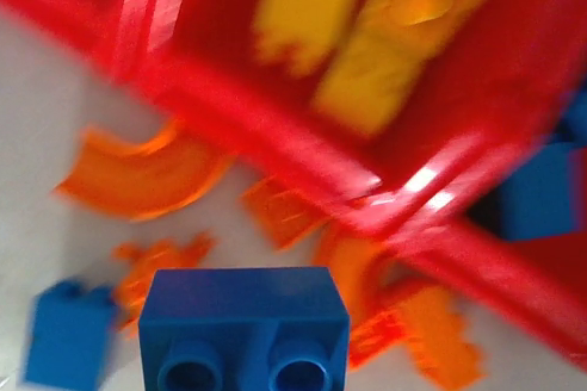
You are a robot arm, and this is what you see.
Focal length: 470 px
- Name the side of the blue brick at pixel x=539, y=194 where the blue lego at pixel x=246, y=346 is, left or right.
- Left.
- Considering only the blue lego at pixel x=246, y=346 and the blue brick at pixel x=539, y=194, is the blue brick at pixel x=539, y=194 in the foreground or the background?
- The background.
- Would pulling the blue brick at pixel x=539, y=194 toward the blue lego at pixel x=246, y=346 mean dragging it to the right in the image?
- No.
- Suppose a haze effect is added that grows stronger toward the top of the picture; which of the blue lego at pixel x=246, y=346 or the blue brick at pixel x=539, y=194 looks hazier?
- The blue brick.
